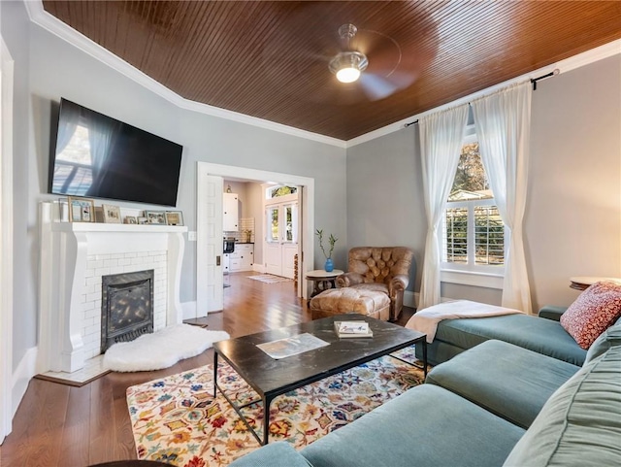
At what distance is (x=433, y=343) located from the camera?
2346 mm

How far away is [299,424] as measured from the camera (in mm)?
1712

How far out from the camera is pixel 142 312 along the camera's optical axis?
3.12 meters

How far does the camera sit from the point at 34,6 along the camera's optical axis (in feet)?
7.38

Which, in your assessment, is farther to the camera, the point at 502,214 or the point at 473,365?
the point at 502,214

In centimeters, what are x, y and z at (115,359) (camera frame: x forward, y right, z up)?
(243, -168, -109)

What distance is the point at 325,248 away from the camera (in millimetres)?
5375

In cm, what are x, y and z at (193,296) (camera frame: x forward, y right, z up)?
(398, -165, -89)

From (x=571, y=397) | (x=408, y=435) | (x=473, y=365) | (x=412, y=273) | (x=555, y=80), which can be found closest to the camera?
(x=571, y=397)

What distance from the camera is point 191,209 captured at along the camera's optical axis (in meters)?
3.96

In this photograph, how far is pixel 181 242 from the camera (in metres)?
3.47

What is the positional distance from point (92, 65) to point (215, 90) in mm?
1260

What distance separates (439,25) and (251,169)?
2966 mm

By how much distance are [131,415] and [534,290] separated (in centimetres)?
397

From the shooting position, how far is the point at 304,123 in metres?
4.71

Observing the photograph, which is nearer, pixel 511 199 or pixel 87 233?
pixel 87 233

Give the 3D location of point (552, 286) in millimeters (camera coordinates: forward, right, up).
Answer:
(3064, 2633, -580)

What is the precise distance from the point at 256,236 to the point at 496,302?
7.00 m

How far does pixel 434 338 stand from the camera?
7.61 feet

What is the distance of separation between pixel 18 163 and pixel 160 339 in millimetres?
1935

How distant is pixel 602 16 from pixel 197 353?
464 centimetres

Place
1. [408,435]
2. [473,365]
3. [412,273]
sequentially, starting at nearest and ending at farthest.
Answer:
[408,435], [473,365], [412,273]

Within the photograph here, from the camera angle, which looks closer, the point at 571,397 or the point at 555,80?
the point at 571,397
